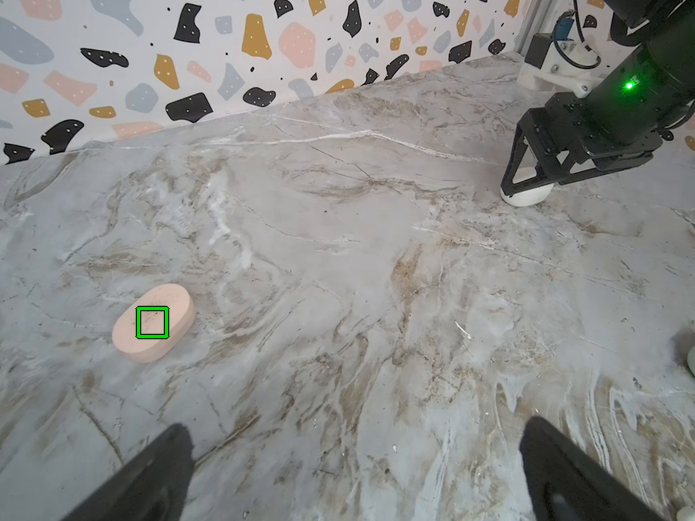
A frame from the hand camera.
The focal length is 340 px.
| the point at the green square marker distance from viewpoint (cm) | 25.2 |
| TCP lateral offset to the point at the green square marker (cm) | 14.9 left |
